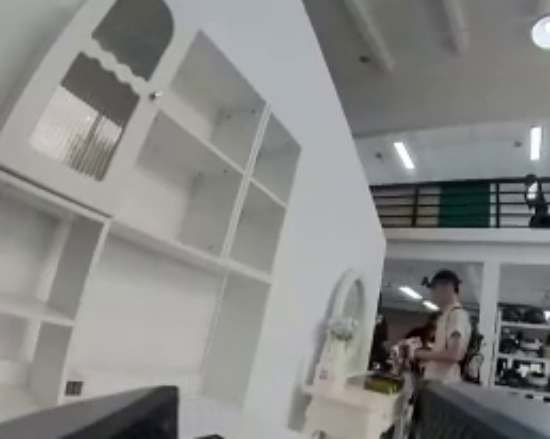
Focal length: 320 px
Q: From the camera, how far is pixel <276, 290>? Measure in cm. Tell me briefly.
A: Pixel <276, 290> has a depth from the camera of 164.8 centimeters.
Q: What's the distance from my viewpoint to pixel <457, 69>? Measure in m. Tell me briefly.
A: The depth of pixel <457, 69> is 4.807 meters.
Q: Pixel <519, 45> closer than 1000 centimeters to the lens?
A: Yes
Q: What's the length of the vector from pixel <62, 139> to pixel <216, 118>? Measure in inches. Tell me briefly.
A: Straight-line distance, pixel <62, 139> to pixel <216, 118>: 30.0 inches.
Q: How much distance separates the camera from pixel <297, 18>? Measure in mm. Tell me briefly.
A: The range from the camera to pixel <297, 18> is 1857 millimeters.
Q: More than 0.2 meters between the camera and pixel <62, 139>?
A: Yes
